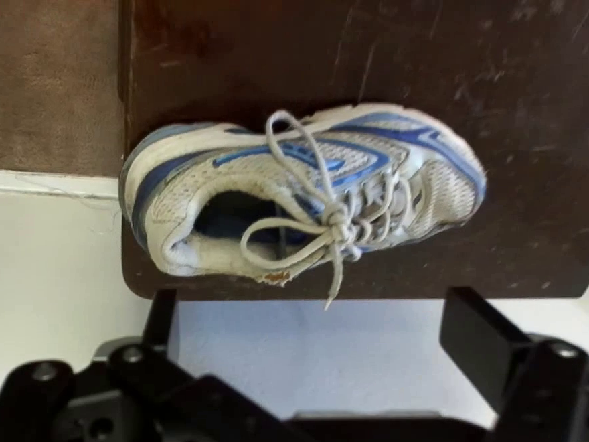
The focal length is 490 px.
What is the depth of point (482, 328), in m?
0.136
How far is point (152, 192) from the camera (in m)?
0.314
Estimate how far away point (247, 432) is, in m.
0.084
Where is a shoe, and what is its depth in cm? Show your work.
Pixel: (219, 209)
Opposite edges: (129, 222), (484, 193)
Apparent size = √((484 - 129)² + (222 - 193)²) = 356 px
Actual size ≈ 25.9 cm
Distance = focal length × actual size / apparent size = 490 × 25.9 / 356 = 35.6 cm
